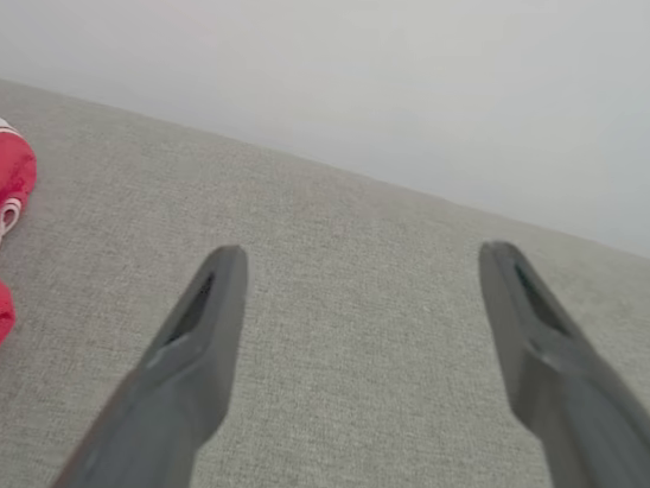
**Question:** Depth of the spot at pixel [125, 71] from the viewer?
A. 325 millimeters B. 945 millimeters C. 554 millimeters
**Answer:** C. 554 millimeters

**Question:** From where this photo was taken, how far away is the spot at pixel [243, 487]?
A. 565 millimeters B. 227 millimeters C. 144 millimeters D. 358 millimeters
**Answer:** B. 227 millimeters

**Question:** Depth to the spot at pixel [78, 4], please.
A. 262 millimeters B. 133 millimeters C. 1021 millimeters D. 517 millimeters
**Answer:** D. 517 millimeters

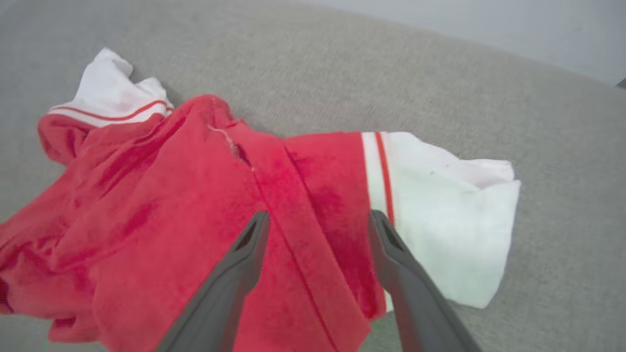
**Question:** Depth of the spot at pixel [76, 20] from the viewer?
A. 1086 millimeters B. 169 millimeters C. 314 millimeters D. 584 millimeters
**Answer:** C. 314 millimeters

**Question:** From where this photo was taken, how far away is the spot at pixel [386, 243]?
A. 87 millimeters B. 190 millimeters
**Answer:** A. 87 millimeters

**Question:** Depth to the spot at pixel [281, 129], please.
A. 362 millimeters B. 69 millimeters C. 120 millimeters D. 209 millimeters
**Answer:** D. 209 millimeters

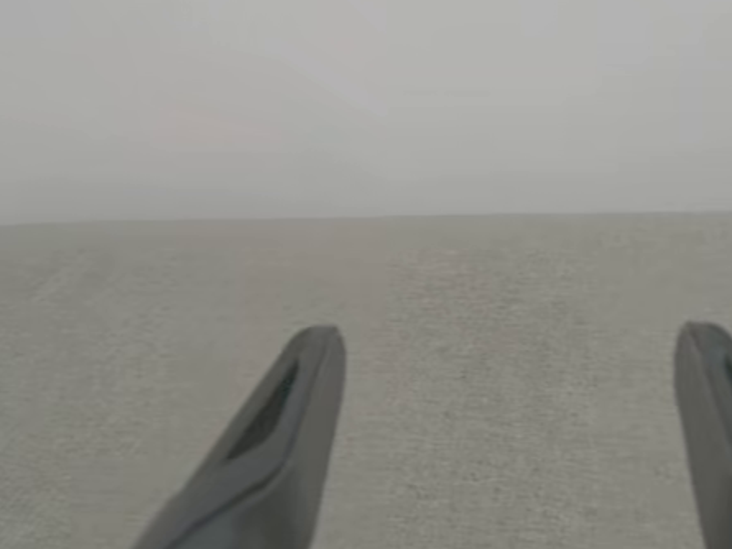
**Question:** Depth of the spot at pixel [410, 286] from the viewer?
A. 419 millimeters B. 590 millimeters
**Answer:** A. 419 millimeters

**Question:** From where this photo was taken, how far away is the spot at pixel [227, 106]?
A. 669 millimeters B. 350 millimeters
**Answer:** A. 669 millimeters

**Question:** Depth to the spot at pixel [107, 318], please.
A. 452 millimeters B. 869 millimeters C. 122 millimeters D. 235 millimeters
**Answer:** A. 452 millimeters

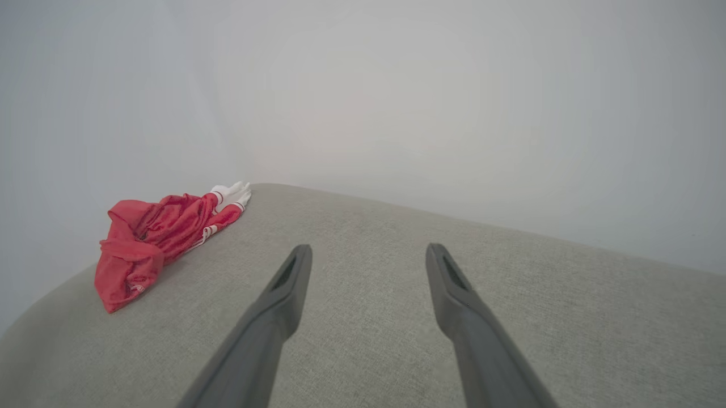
**Question:** Depth of the garment at [158, 238] from the viewer?
A. 373 millimeters B. 197 millimeters
**Answer:** A. 373 millimeters

**Question:** From where this photo was taken, how far away is the spot at pixel [155, 161]?
A. 411 millimeters B. 811 millimeters C. 1602 millimeters D. 3162 millimeters
**Answer:** B. 811 millimeters

**Question:** Depth to the spot at pixel [665, 327], please.
A. 1020 millimeters B. 369 millimeters C. 222 millimeters D. 613 millimeters
**Answer:** C. 222 millimeters

